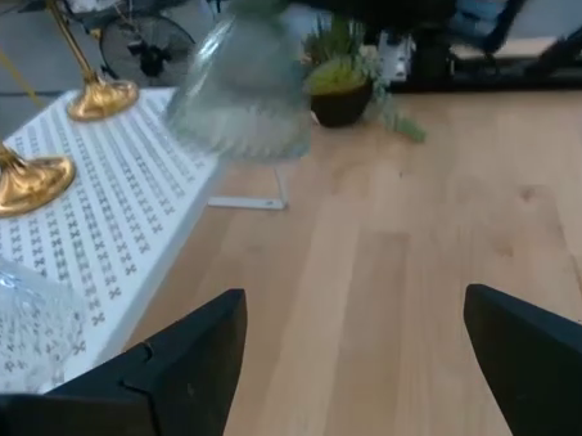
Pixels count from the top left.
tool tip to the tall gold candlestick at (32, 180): 27.5 centimeters
